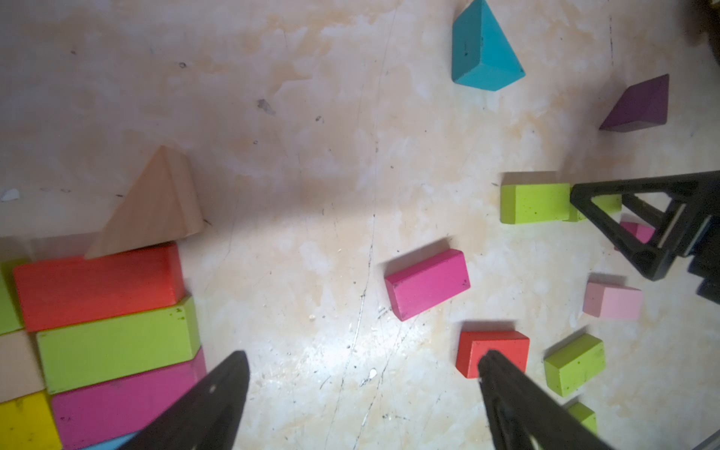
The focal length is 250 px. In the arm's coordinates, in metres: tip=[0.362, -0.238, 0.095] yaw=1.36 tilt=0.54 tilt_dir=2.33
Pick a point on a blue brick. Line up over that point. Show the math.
Blue brick: at (486, 64)
Where the gripper would land: (325, 298)
Gap right in the picture: about 0.100 m
Gap up in the picture: about 0.144 m
Picture right, in the arm's axes = (cos(yaw), sin(yaw)) = (cos(1.36), sin(1.36)) = (0.209, 0.978)
Picture up, in the arm's axes = (-sin(yaw), cos(yaw)) = (-0.978, 0.209)
Move = gap right * picture right + gap up * picture up = 0.100 * (0.209, 0.978) + 0.144 * (-0.978, 0.209) = (-0.120, 0.128) m
New position = tip + move = (0.362, -0.238) + (-0.120, 0.128) = (0.242, -0.110) m
Distance to move = sqrt((-0.120)^2 + 0.128^2) = 0.175 m
Already lined up (within 0.02 m)? 0.175 >= 0.02, so no
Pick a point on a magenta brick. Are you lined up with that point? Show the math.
Magenta brick: at (421, 286)
Where the gripper would land: (325, 298)
Gap right in the picture: about 0.064 m
Gap up in the picture: about 0.006 m
Picture right, in the arm's axes = (cos(yaw), sin(yaw)) = (cos(1.36), sin(1.36)) = (0.209, 0.978)
Picture up, in the arm's axes = (-sin(yaw), cos(yaw)) = (-0.978, 0.209)
Move = gap right * picture right + gap up * picture up = 0.064 * (0.209, 0.978) + 0.006 * (-0.978, 0.209) = (0.008, 0.064) m
New position = tip + move = (0.362, -0.238) + (0.008, 0.064) = (0.370, -0.174) m
Distance to move = sqrt(0.008^2 + 0.064^2) = 0.064 m
Lined up (within 0.02 m)? 0.064 >= 0.02, so no
